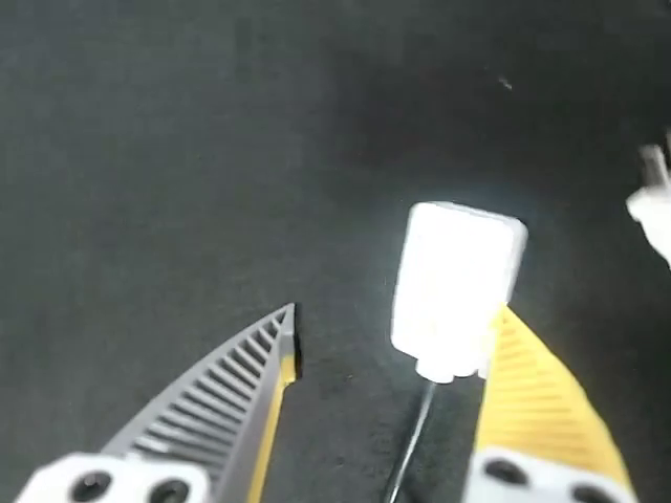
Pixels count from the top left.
**Looking at this photo, what's the depth of the spot at pixel [187, 241], in cm?**
17.1

**What's the additional depth of the spot at pixel [132, 55] compared with the spot at pixel [247, 468], in cm?**
7.0

**What is the depth separation between the spot at pixel [194, 80] and the spot at pixel [406, 484], the farther of the two, in cm?**
2.5

**How far does the spot at pixel [171, 149] sit from the spot at pixel [132, 55], in cm?**
3.2

